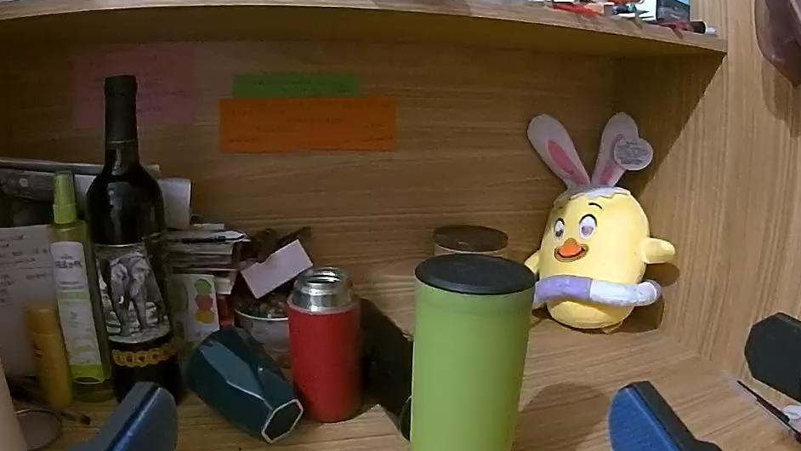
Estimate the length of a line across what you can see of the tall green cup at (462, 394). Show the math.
Physical span ~ 6.1 cm
Edges: (411, 390), (519, 399)
Apparent span = sqrt((519 - 411)**2 + (399 - 390)**2) = 108 px
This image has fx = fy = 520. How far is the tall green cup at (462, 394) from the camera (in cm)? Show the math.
Depth = focal length * physical span / apparent span = 520 * 6.1 / 108 = 29.4 cm
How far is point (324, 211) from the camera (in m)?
0.625
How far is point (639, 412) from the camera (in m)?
0.095
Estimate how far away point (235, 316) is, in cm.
53.6
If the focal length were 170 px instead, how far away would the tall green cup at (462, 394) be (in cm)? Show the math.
Depth = focal length * physical span / apparent span = 170 * 6.1 / 108 = 9.6 cm
